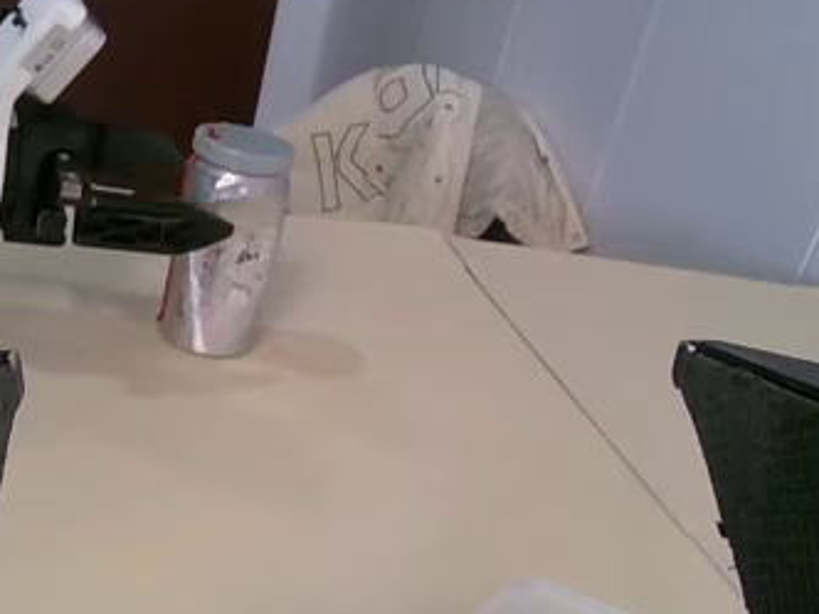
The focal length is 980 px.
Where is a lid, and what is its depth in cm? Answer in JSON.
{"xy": [247, 149], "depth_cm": 47.0}
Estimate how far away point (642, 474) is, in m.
0.487
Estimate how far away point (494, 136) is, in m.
1.347
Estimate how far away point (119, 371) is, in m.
0.462
